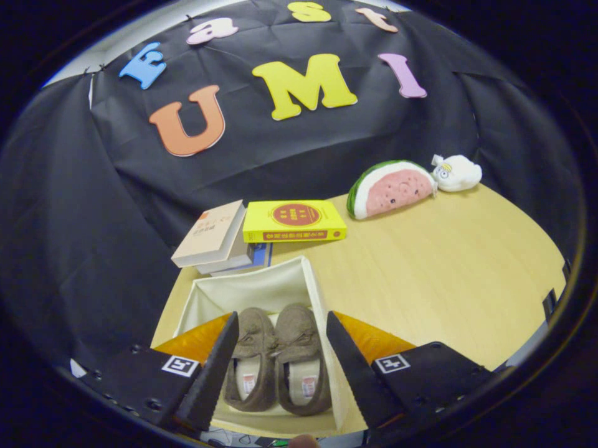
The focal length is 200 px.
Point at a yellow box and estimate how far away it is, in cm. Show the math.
Pixel: (283, 221)
Edge pixels: (244, 222), (342, 219)
Size in pixels = sqrt((342 - 244)**2 + (222 - 219)**2) = 98 px
Actual size ~ 25.3 cm
Depth = focal length * actual size / size in pixels = 200 * 25.3 / 98 = 51.6 cm
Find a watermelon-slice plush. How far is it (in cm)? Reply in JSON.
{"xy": [396, 182], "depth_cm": 49.6}
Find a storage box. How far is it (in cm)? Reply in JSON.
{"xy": [277, 287], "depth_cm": 29.1}
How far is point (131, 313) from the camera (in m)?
0.604
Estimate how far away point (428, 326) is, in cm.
22.2
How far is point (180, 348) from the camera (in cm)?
7.9
